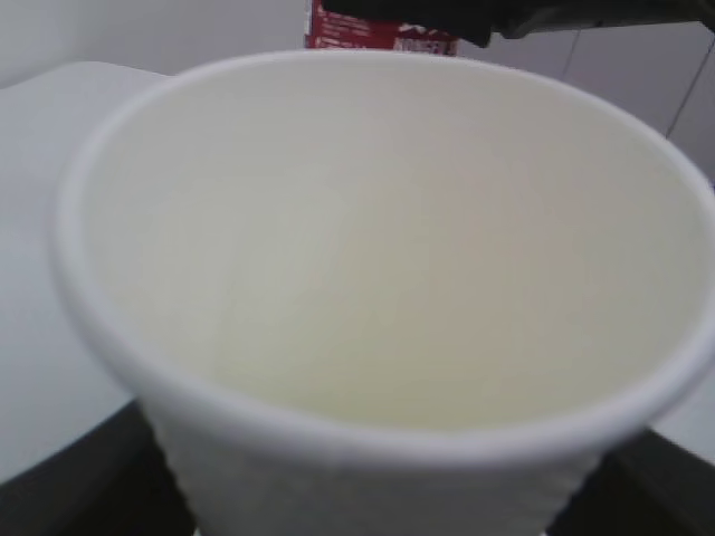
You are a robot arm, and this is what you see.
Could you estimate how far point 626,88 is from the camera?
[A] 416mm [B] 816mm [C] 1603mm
[C] 1603mm
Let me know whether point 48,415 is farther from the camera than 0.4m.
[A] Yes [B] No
[B] No
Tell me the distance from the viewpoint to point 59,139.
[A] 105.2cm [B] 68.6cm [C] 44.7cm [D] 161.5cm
[C] 44.7cm
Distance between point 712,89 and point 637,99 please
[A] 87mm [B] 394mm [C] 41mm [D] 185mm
[D] 185mm
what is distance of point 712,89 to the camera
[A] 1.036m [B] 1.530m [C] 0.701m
[B] 1.530m
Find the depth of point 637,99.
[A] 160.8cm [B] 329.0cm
[A] 160.8cm
